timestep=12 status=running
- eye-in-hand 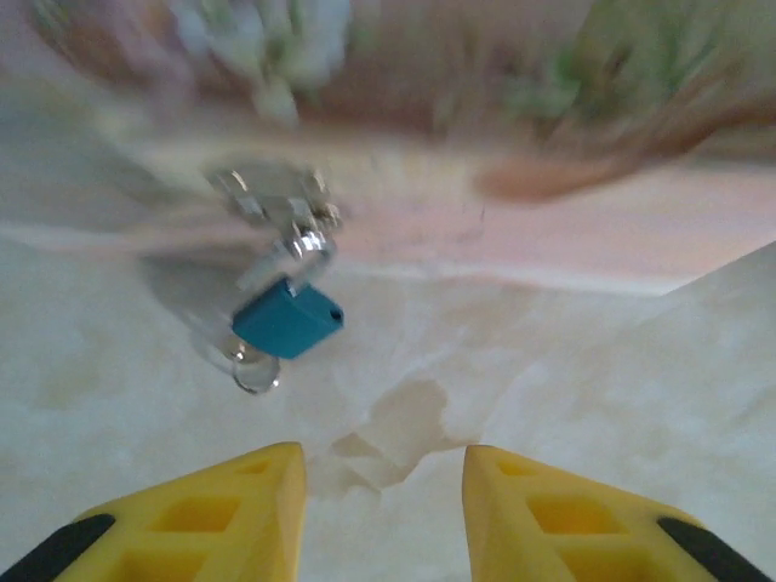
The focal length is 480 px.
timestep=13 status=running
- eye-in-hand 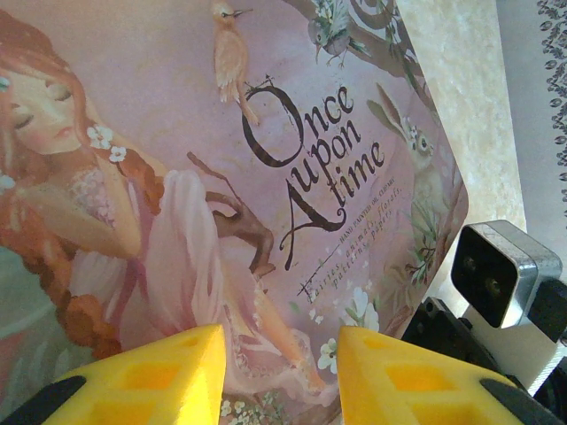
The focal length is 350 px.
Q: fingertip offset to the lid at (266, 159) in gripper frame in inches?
Left: 0.2 in, then up: 1.5 in, then forward: 1.6 in.
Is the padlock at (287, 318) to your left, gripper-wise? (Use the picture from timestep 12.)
Yes.
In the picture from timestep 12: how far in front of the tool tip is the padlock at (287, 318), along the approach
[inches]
1.9 in.
